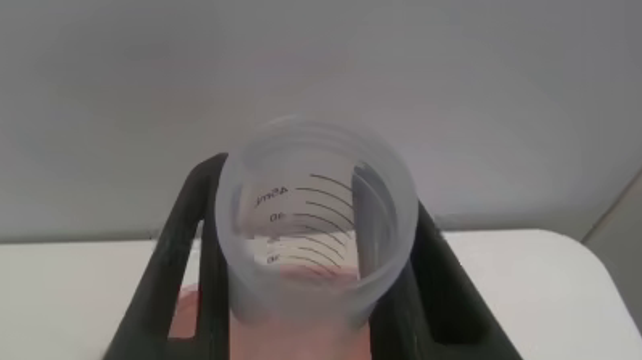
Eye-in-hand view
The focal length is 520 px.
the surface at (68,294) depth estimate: 0.25 metres.
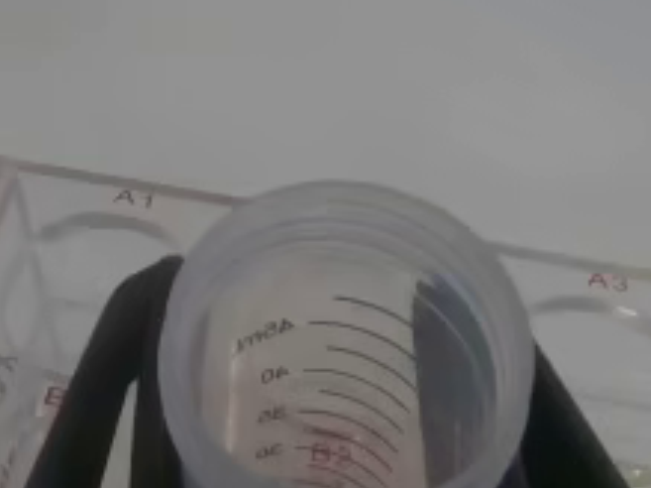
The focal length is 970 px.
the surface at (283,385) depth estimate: 0.12 metres.
